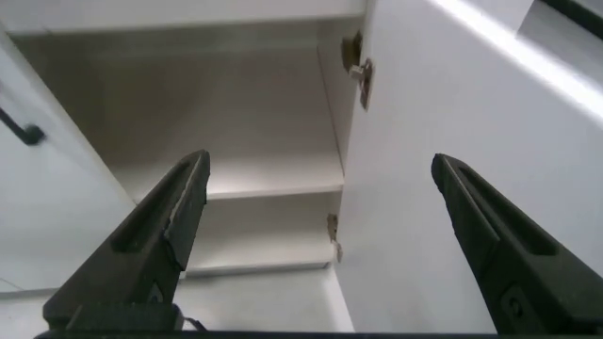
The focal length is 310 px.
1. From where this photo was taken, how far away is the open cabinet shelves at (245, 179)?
~56.0 centimeters
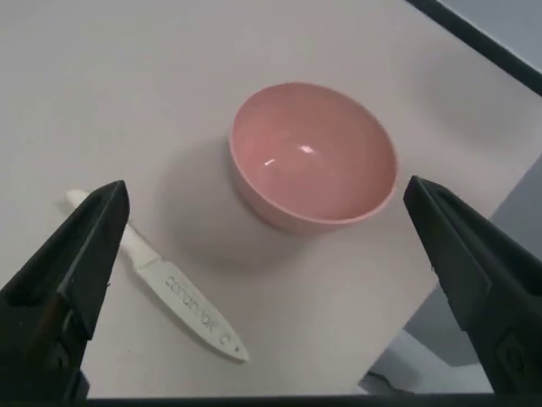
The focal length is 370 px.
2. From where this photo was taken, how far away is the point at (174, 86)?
~42.2 centimeters
